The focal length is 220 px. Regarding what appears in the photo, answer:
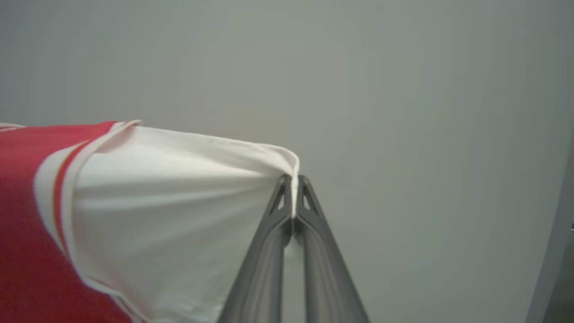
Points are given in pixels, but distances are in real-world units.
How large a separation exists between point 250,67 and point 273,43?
4.8cm

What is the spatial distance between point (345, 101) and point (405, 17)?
0.14 m

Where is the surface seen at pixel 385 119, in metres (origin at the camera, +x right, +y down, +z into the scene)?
(0.150, -0.064, 0.331)

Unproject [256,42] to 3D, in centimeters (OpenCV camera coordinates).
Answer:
(-4.5, -17.7, 32.5)

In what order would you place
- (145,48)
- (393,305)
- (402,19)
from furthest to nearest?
(393,305) > (145,48) > (402,19)

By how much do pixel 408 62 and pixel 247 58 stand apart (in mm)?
237

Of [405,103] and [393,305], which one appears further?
[393,305]

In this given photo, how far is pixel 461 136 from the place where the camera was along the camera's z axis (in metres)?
0.33

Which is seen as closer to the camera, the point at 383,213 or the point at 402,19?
the point at 402,19

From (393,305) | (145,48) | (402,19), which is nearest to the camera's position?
(402,19)

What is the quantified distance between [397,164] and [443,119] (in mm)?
92

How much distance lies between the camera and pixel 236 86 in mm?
338

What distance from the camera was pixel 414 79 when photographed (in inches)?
12.44

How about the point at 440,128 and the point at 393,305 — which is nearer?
the point at 440,128

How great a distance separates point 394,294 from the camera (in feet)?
1.30

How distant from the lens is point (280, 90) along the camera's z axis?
1.097ft

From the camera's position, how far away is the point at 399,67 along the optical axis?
315mm

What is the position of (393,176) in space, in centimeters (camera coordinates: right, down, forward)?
(17.2, 2.5, 34.9)

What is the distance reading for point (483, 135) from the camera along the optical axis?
12.69 inches

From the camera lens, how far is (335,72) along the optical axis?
0.32 metres

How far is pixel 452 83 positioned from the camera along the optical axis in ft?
1.02

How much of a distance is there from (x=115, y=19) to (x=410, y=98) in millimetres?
479

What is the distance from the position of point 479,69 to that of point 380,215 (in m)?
0.26
